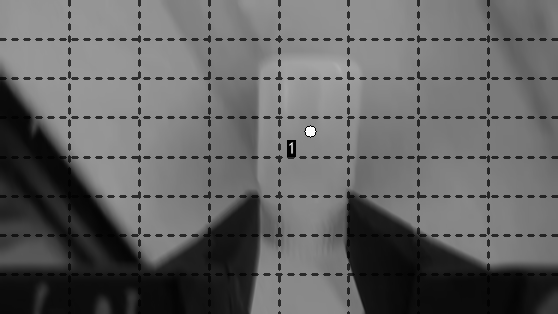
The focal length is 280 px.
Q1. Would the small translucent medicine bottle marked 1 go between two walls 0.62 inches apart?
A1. no

